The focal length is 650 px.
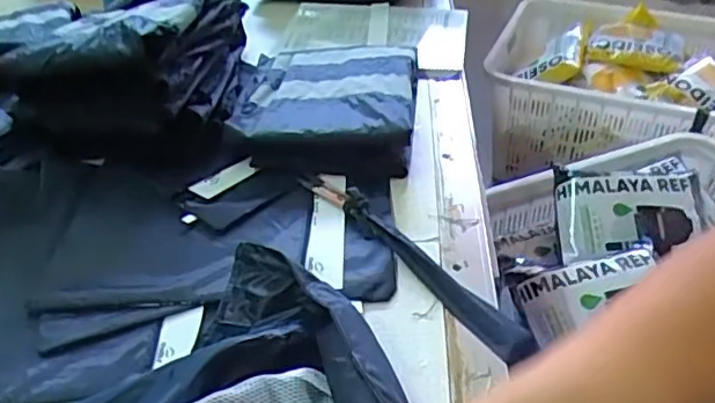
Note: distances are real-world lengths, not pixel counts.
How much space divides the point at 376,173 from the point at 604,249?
2.736 feet

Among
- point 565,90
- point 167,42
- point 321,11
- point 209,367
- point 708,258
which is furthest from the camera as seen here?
point 565,90

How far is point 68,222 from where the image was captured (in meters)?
0.698

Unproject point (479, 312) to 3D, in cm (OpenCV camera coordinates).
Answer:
(11.3, 10.2, 60.3)

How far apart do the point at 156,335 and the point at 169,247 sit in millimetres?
106

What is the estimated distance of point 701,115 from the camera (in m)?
1.875

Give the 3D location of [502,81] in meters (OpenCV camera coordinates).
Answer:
(0.462, -0.381, 2.071)

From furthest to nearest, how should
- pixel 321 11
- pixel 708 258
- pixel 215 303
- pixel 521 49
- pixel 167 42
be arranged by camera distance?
1. pixel 521 49
2. pixel 321 11
3. pixel 167 42
4. pixel 215 303
5. pixel 708 258

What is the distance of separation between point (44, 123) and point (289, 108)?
28.0 cm

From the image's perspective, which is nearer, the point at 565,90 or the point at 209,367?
the point at 209,367

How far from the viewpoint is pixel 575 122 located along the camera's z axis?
208.2 centimetres

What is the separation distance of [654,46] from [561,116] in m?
0.499

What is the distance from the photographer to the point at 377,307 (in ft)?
2.000

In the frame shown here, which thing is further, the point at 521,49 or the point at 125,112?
the point at 521,49

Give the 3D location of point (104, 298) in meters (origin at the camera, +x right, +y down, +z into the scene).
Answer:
(-0.239, 0.091, 0.614)

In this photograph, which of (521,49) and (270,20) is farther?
(521,49)

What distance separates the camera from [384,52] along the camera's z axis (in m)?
0.912

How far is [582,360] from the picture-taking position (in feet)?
1.108

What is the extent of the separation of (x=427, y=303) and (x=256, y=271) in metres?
0.163

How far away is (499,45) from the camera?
8.296 feet

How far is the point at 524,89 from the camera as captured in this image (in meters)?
2.048

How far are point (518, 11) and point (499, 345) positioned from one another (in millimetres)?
2399

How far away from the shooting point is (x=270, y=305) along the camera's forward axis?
585 mm
